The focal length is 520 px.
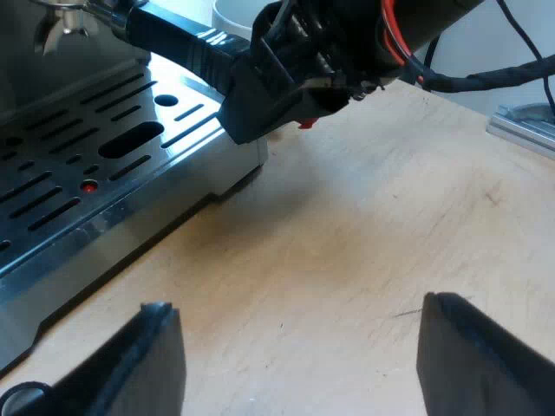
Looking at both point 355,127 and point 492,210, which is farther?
point 355,127

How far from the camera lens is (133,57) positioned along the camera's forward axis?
450mm

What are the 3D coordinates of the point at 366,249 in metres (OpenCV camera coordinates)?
(0.064, 0.022, 0.415)

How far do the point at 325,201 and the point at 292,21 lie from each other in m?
0.237

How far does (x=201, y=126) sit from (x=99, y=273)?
0.139 meters

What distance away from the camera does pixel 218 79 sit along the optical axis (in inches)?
10.55

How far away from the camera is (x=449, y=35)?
1310mm

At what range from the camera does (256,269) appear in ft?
1.246

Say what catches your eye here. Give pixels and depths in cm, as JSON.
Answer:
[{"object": "bare wooden table", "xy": [364, 225], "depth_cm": 43.5}, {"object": "small red button", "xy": [89, 185], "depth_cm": 33.7}, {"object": "metal holder", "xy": [66, 19], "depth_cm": 31.5}, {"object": "metal rail", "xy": [520, 126], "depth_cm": 56.0}, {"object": "slotted drip tray", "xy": [52, 234], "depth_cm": 29.9}]

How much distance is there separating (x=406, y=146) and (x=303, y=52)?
0.328 m

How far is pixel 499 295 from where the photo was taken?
401 millimetres

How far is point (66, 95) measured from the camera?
399 mm

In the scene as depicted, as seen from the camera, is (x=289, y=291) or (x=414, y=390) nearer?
(x=414, y=390)

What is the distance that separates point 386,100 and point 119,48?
298mm

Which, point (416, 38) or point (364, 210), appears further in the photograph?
point (364, 210)

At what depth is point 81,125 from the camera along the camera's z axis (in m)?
0.377

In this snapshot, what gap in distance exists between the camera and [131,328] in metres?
0.102

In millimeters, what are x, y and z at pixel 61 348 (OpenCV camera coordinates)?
(-131, 75, 310)
